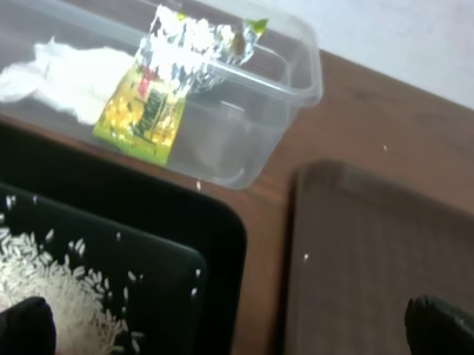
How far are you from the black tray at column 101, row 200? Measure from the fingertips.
About 15.8 cm.
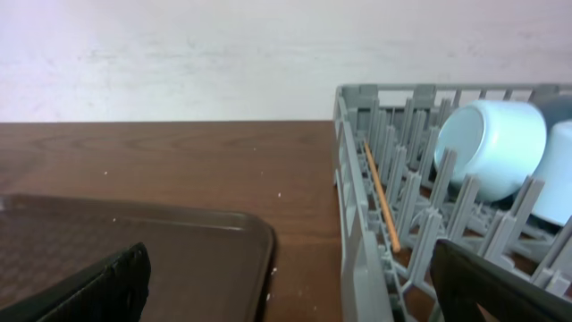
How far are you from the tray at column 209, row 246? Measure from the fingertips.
About 24.8 cm.
